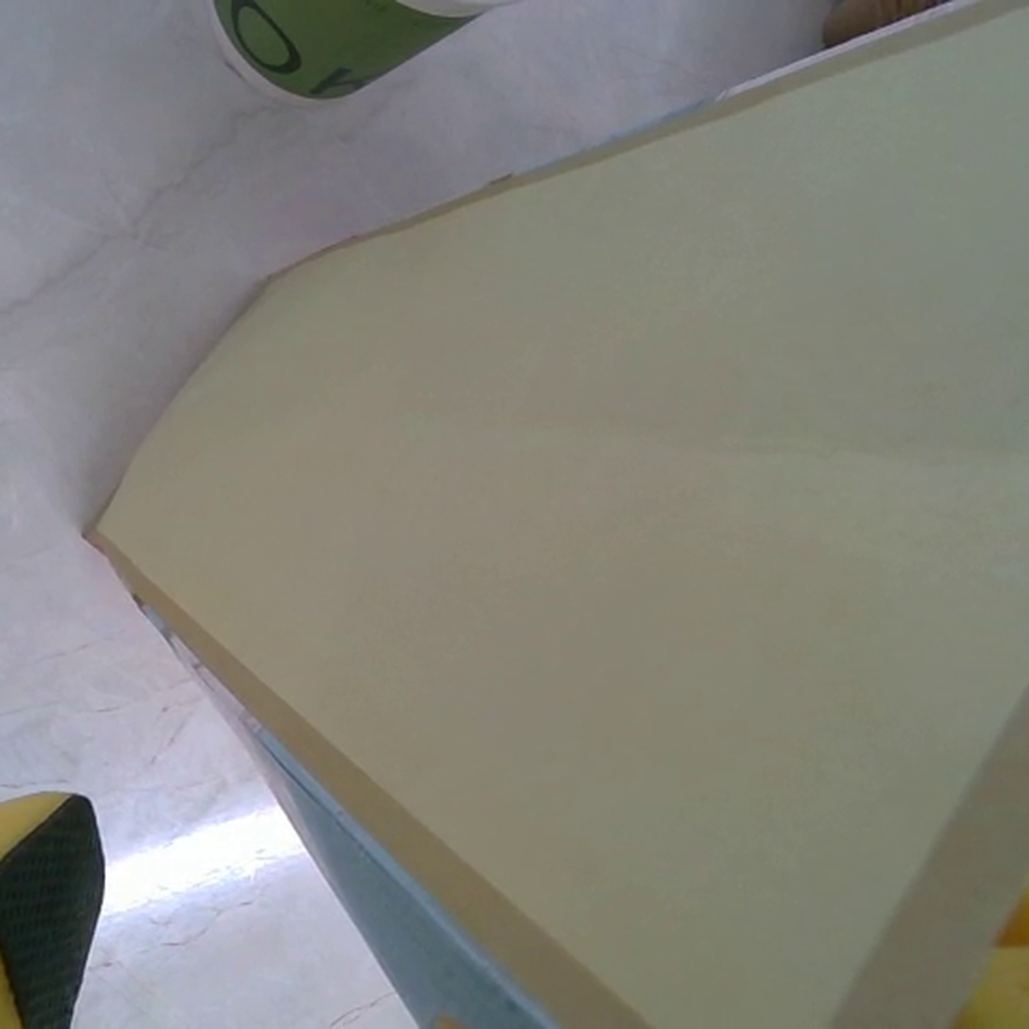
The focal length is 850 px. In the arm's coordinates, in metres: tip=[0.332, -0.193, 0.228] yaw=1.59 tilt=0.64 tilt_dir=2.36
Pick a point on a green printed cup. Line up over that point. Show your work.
Green printed cup: pixel (303, 48)
Spot straight below the gripper: (99, 610)
Error right in the image ≈ 0.053 m
Error up in the image ≈ 0.171 m
Image right, in the arm's axes = (cos(yaw), sin(yaw)) = (cos(1.59), sin(1.59)) = (-0.019, 1.000)
Image up, in the arm's axes = (-sin(yaw), cos(yaw)) = (-1.000, -0.019)
Move = error right × image right + error up × image up = 0.053 × (-0.019, 1.000) + 0.171 × (-1.000, -0.019) = (-0.172, 0.050) m
Goal = tip + move = (0.332, -0.193) + (-0.172, 0.050) = (0.160, -0.143) m
Distance to move = √((-0.172)² + 0.050²) = 0.179 m
Already lined up (within 0.02 m)? 0.179 ≥ 0.02, so no
